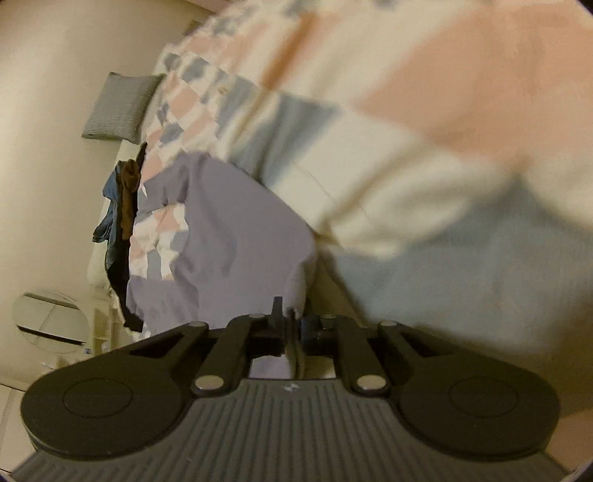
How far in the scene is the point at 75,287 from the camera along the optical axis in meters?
1.239

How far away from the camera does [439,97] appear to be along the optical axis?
0.390ft

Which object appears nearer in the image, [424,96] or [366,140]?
[424,96]

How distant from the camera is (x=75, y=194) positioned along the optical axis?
1210mm

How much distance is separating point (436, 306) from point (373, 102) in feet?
0.425

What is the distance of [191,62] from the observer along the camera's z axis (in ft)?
2.687

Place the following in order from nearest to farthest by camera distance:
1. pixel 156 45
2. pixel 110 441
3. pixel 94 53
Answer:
pixel 110 441 < pixel 94 53 < pixel 156 45

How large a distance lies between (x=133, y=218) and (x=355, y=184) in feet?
2.899

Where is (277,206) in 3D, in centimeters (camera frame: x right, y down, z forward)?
(-1.4, -2.5, 21.5)

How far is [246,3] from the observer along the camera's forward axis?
629 millimetres

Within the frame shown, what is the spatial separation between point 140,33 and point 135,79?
0.496 metres

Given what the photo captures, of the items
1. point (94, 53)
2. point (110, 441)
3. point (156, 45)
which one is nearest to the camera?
point (110, 441)

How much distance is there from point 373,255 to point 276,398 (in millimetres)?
107

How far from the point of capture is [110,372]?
5.2 cm

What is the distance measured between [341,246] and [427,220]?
0.053 meters

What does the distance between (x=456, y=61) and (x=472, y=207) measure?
3.28 inches

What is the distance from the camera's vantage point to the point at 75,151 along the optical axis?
1.175m

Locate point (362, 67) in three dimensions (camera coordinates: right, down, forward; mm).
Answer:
(51, -129, 175)

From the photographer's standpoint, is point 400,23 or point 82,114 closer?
point 400,23

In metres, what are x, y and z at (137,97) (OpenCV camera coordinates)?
(-0.838, -0.752, 1.157)

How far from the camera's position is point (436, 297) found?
11.0cm

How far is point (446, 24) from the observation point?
0.368 ft
